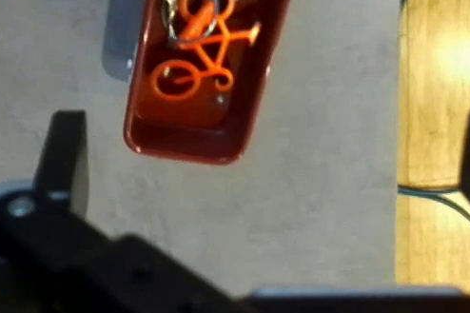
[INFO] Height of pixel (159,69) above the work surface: 0.04 m
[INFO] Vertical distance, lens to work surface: 0.27 m
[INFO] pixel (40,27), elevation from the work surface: 0.00 m
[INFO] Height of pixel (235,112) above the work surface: 0.03 m
